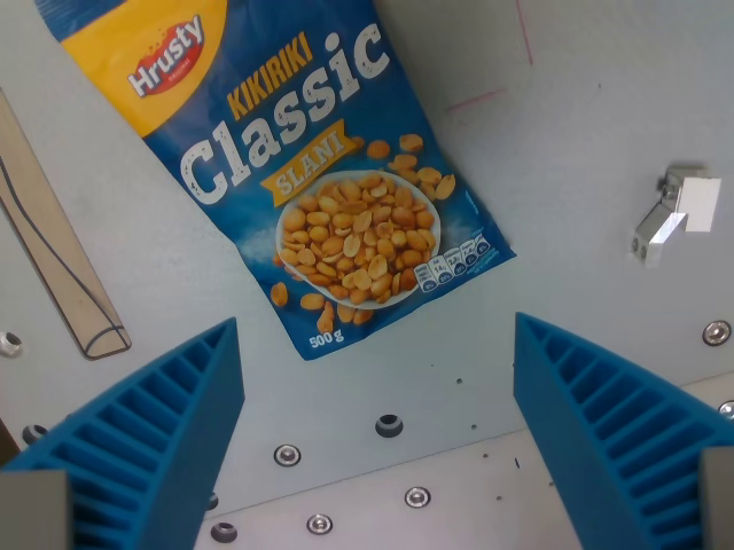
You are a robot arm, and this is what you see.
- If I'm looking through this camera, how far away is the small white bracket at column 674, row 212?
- 0.383 m
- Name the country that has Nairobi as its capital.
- Kenya
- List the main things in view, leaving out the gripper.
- Snack bag, wooden strip, small metal bracket, tabletop
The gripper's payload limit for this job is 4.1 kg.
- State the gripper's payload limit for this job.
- The gripper's payload limit is 4.1 kg.
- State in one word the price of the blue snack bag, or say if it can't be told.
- Unknown
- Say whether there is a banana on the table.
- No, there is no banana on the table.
